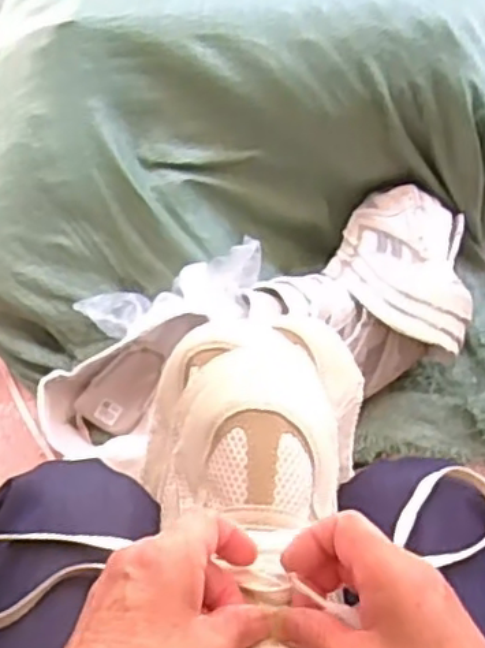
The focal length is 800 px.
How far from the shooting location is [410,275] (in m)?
0.917

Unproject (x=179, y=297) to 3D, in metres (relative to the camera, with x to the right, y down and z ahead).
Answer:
(-0.072, -0.029, 0.914)

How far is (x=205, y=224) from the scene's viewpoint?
94.9cm

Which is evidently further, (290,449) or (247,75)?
(247,75)

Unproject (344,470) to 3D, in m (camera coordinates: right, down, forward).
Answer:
(0.061, 0.088, 0.478)

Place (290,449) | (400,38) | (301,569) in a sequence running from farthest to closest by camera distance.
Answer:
(400,38) → (290,449) → (301,569)

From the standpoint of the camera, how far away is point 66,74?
0.874m

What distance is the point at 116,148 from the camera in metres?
0.906

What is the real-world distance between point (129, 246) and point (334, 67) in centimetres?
29.4

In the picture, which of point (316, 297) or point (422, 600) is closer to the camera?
point (422, 600)

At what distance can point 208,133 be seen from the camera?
36.82 inches

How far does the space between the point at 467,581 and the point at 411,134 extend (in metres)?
0.643

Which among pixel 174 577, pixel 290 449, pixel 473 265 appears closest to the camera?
pixel 174 577

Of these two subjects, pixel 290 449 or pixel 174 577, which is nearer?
pixel 174 577

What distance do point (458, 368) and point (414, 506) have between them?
606 millimetres

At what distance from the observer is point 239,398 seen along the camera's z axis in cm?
41.1

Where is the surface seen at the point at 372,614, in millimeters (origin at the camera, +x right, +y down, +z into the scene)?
(52, 116, 313)

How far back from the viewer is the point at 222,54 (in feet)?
2.938

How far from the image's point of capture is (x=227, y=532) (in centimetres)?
35.1

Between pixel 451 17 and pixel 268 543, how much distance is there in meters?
0.709

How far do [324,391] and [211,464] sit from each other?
0.099m

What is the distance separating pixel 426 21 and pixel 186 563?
755 millimetres

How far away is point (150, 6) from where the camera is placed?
92.1 cm
